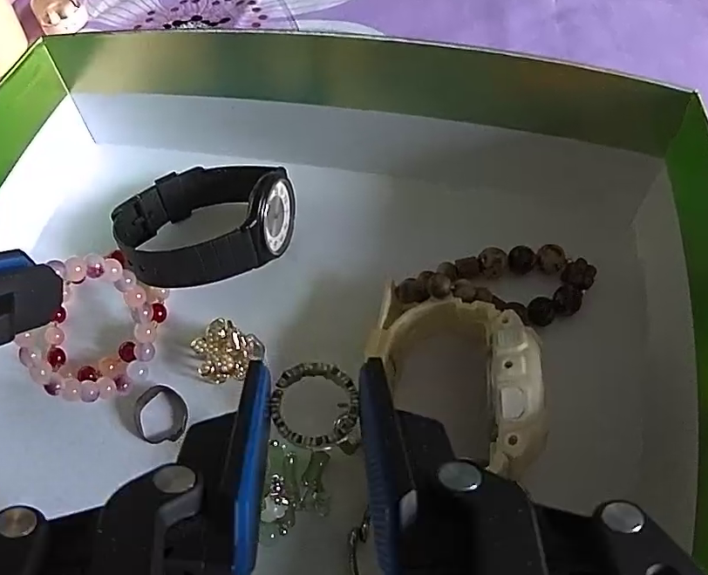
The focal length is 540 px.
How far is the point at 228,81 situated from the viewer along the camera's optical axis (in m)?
0.204

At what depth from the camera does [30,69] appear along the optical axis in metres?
0.193

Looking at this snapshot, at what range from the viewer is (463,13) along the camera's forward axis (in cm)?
30.7

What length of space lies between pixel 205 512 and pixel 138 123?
0.213 m

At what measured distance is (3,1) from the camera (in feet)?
0.934

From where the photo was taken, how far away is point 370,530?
0.162 metres

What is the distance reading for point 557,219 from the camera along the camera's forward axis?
0.219m

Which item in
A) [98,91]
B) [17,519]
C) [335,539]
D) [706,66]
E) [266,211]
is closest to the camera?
[17,519]

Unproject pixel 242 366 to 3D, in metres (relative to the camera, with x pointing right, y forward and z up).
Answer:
(-0.039, 0.188, -0.029)

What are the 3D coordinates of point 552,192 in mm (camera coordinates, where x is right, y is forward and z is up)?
(86, 218, 40)

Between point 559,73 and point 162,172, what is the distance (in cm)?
18.3

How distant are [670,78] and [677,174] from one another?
5.90 inches

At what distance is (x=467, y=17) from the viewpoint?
0.304 meters

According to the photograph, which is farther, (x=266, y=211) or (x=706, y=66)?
(x=706, y=66)

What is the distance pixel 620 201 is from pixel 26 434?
0.872ft

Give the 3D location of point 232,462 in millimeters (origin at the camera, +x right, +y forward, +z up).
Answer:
(-20, 86, -30)

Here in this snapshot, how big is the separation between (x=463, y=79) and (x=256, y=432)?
144mm

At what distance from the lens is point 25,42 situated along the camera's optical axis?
0.324 metres

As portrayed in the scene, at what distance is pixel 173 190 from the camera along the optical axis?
21.7 cm

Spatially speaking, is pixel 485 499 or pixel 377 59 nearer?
pixel 485 499

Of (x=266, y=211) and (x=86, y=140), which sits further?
(x=86, y=140)

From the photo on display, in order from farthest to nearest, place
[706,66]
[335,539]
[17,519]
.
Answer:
[706,66] > [335,539] > [17,519]

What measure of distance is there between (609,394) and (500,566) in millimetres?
142
